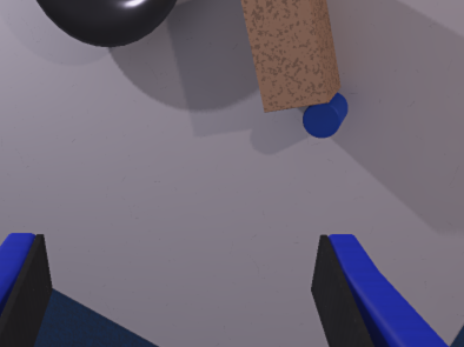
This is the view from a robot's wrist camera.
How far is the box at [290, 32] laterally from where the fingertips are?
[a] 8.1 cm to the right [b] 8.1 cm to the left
[a] 8.1 cm to the right
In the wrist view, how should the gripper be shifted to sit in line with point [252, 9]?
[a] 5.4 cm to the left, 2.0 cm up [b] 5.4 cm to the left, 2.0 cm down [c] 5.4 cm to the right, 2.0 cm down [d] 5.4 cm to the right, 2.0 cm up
[d] 5.4 cm to the right, 2.0 cm up
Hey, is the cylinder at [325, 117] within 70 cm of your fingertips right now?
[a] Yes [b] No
[a] Yes
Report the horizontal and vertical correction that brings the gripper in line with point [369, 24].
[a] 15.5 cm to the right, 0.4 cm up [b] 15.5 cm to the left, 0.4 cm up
[a] 15.5 cm to the right, 0.4 cm up
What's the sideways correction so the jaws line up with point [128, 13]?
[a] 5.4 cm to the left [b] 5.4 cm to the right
[a] 5.4 cm to the left
